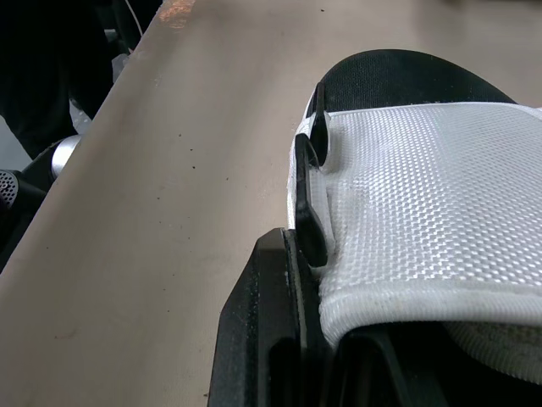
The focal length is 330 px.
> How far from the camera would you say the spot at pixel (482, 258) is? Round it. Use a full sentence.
The estimated depth of the spot at pixel (482, 258) from the camera is 6 cm.
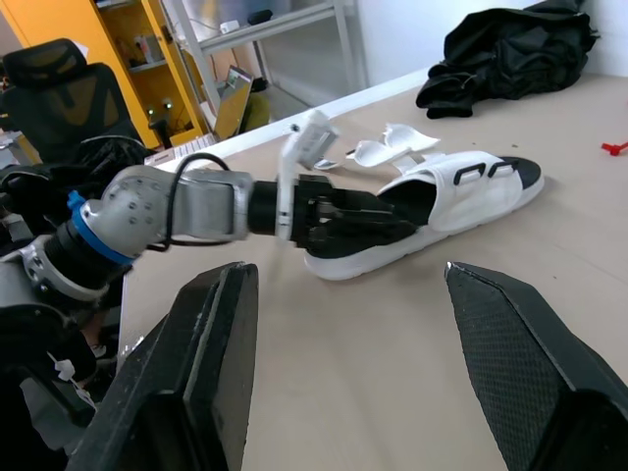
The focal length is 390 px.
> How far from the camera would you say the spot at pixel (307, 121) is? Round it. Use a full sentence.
The estimated depth of the spot at pixel (307, 121) from the camera is 31 cm.
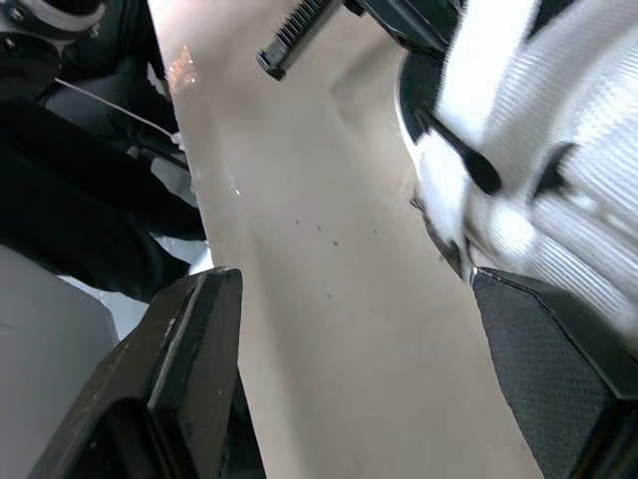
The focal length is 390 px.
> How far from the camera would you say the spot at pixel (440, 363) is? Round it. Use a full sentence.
The estimated depth of the spot at pixel (440, 363) from the camera is 12 cm.
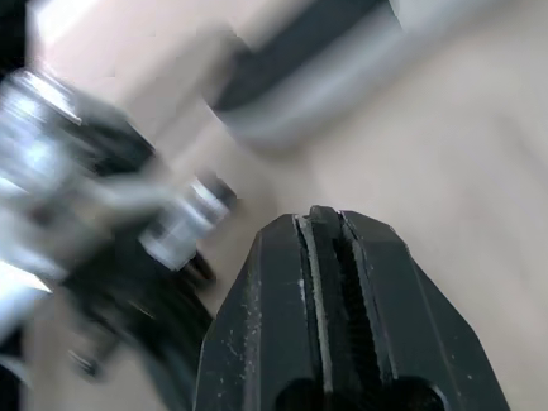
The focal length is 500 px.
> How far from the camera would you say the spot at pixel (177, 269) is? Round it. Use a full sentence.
The estimated depth of the spot at pixel (177, 269) from the camera is 20 cm.
